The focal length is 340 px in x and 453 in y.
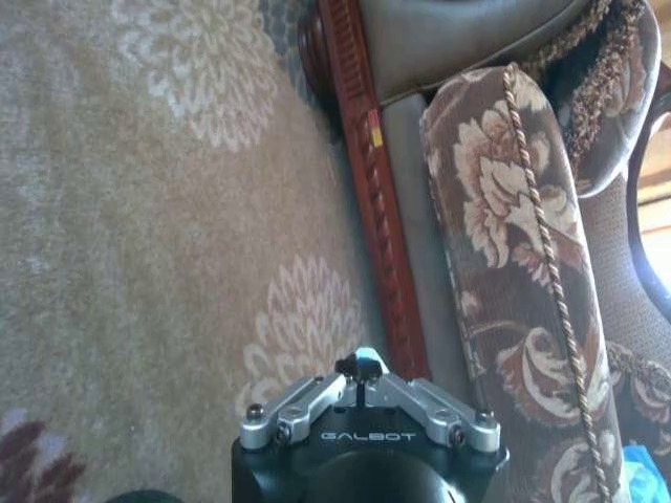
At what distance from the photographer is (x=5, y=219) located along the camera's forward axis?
305mm

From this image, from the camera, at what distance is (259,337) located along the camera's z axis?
55.0cm

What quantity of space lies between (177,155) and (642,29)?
772 mm

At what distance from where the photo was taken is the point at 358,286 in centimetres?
84.9

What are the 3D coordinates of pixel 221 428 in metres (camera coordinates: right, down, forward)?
(-0.164, 0.178, 0.467)

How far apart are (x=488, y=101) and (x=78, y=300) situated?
584mm

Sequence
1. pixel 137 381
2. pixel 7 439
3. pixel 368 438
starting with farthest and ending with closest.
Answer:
1. pixel 137 381
2. pixel 7 439
3. pixel 368 438

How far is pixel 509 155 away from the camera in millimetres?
538

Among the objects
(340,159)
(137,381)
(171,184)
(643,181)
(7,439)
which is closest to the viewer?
(7,439)

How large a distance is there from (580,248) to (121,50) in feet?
2.299

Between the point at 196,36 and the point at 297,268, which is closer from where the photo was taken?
the point at 196,36

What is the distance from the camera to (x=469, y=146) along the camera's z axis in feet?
1.815

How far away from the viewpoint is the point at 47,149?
0.338 meters

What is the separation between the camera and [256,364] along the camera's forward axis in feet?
1.758

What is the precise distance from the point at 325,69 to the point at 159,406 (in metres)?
0.597

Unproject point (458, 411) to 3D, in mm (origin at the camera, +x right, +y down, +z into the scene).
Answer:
(49, 48, 141)

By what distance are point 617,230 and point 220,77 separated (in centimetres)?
139.9

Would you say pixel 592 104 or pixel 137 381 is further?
pixel 592 104

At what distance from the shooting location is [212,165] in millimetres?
515

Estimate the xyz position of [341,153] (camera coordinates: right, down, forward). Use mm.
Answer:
(2, -197, 876)

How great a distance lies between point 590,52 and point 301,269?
598 millimetres

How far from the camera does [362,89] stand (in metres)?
0.695

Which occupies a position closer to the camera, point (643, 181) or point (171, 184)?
point (171, 184)
